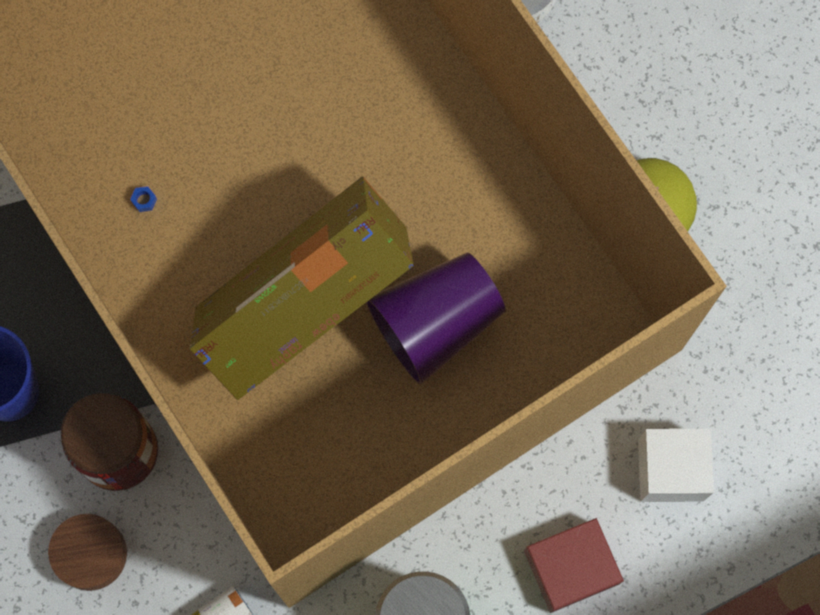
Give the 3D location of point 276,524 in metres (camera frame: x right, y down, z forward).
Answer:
(-0.112, 0.182, 1.506)

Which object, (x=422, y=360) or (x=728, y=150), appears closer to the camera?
(x=422, y=360)

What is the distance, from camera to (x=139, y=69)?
5.258 feet

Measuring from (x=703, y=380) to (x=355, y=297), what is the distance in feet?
1.06

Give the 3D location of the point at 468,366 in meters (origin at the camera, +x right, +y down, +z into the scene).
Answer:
(0.050, 0.050, 1.539)

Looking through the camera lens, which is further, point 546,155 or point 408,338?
point 546,155

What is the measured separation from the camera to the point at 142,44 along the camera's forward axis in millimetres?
1608

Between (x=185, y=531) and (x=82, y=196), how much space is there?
308 millimetres

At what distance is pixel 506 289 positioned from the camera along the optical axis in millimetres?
1556

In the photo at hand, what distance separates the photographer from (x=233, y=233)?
1.57 metres

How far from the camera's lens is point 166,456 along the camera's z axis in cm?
152.2

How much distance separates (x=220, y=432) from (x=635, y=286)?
0.38m

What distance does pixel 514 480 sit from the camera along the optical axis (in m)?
1.52

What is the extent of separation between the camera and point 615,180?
1412 millimetres

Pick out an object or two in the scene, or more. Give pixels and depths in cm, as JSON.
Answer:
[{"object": "cylinder", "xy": [87, 552], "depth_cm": 147.7}, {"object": "block", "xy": [573, 565], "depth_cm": 146.5}]

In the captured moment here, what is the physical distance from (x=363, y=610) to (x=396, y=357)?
21.6 centimetres

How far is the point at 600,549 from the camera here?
146.8cm
